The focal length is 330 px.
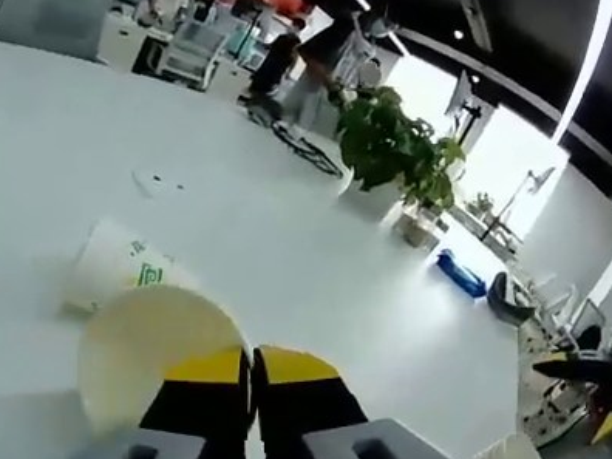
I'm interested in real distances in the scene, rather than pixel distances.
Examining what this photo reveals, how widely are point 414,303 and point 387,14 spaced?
152.6 centimetres

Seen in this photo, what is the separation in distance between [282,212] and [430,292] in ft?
1.129

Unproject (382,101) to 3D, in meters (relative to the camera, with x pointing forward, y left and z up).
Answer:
(0.748, -0.198, 0.307)

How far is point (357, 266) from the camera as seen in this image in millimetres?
529

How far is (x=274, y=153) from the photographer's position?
810mm

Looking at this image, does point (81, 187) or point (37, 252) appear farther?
point (81, 187)

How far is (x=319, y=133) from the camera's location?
1531mm

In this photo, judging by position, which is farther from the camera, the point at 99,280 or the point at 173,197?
the point at 173,197

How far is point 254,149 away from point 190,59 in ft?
7.593

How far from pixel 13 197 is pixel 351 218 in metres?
0.628

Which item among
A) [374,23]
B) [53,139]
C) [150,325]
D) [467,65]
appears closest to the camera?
[150,325]

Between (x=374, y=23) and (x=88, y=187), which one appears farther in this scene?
(x=374, y=23)

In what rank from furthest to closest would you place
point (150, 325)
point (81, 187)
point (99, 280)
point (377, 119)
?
point (377, 119) > point (81, 187) > point (99, 280) > point (150, 325)

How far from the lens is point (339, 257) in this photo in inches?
20.44

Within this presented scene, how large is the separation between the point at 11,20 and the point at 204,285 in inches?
48.32

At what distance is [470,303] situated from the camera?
718 mm

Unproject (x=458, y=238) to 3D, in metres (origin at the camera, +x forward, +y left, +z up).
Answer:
(1.361, -0.689, -0.056)

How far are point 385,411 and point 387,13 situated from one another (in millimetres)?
1739

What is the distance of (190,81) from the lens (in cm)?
260.7

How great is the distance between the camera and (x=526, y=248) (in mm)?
4419

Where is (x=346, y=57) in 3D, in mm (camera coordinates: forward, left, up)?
(1519, -241, 871)

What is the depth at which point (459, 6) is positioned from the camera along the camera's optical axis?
3.325 m

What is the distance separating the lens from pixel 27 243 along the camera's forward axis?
0.193 m
